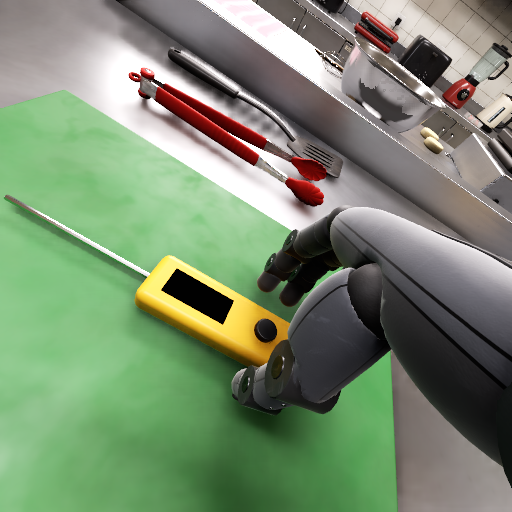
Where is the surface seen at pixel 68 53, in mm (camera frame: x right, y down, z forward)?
(-222, -240, 316)

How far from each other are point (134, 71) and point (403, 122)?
0.541 m

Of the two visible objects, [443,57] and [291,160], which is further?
[443,57]

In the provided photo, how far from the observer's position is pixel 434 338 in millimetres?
57

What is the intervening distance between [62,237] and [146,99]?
0.240 m

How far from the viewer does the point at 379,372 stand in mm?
233

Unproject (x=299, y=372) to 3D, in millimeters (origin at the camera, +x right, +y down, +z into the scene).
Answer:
(15, 41, 95)

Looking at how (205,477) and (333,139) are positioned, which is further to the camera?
(333,139)

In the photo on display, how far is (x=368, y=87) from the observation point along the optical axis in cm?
55.8

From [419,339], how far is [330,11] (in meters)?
2.493

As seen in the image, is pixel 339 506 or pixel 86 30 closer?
pixel 339 506

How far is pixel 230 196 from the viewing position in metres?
0.278

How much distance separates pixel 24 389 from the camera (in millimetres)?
130

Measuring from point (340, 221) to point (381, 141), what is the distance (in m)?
0.452

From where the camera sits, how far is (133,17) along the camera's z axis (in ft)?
1.472

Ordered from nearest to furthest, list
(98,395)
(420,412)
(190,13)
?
1. (98,395)
2. (420,412)
3. (190,13)

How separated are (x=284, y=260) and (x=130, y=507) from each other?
0.484 ft

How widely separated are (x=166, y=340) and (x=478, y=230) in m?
0.628

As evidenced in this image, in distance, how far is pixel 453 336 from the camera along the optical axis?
0.054 metres

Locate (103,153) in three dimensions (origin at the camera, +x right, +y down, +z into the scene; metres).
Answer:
(-0.134, -0.090, 0.235)

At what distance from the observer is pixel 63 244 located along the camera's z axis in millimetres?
176

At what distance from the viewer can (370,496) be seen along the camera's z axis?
17.2cm

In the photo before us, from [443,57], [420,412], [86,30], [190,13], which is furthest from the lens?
[443,57]
